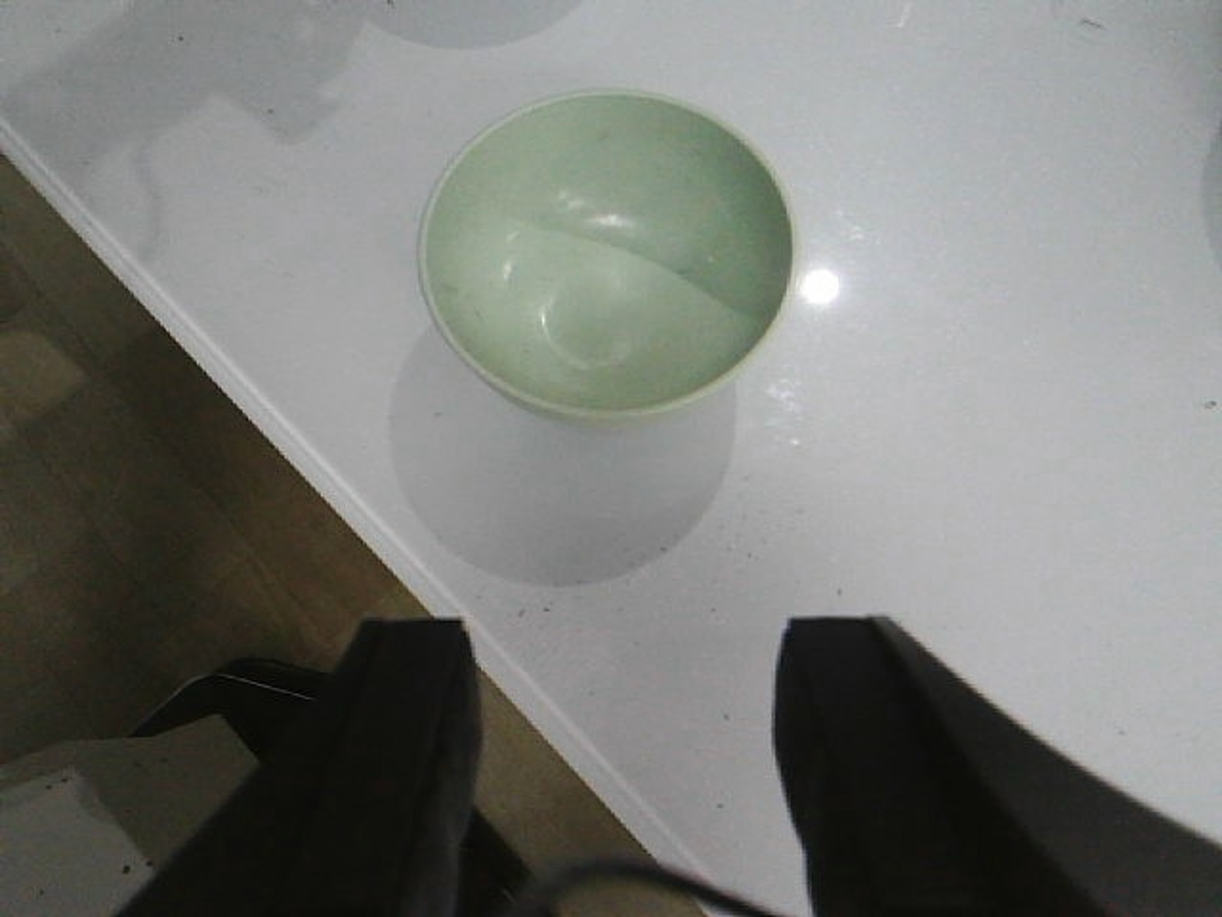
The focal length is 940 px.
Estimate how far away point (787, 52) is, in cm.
44.7
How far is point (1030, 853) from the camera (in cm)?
7.1
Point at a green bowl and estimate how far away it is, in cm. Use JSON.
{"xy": [608, 237], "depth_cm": 38.0}
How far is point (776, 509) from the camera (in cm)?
36.3
